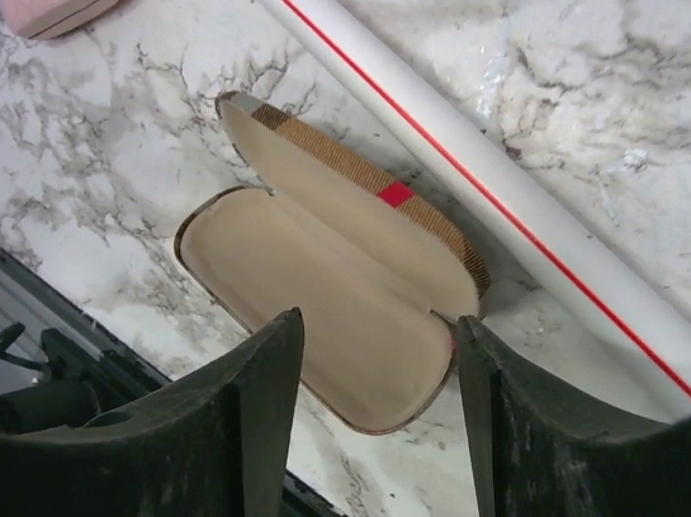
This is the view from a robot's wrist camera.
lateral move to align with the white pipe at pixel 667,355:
3.5 in to the right
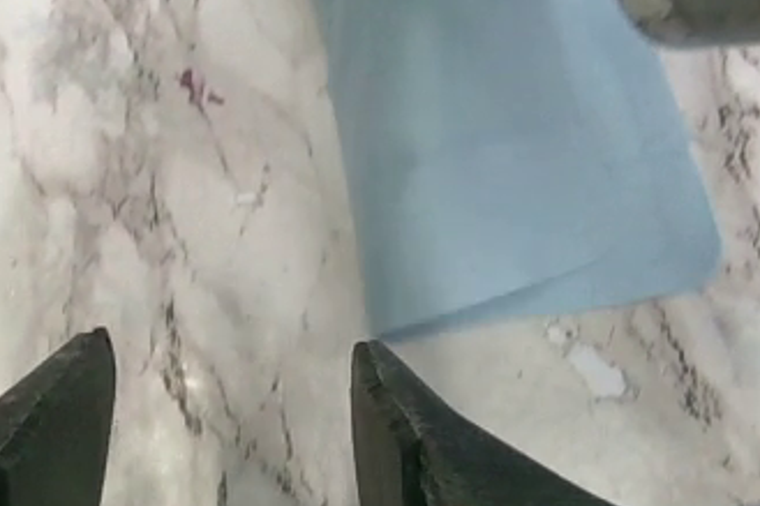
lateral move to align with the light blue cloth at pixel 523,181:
2.5 in to the right
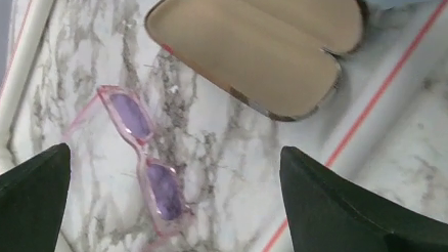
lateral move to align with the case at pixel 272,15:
2.5 in to the right
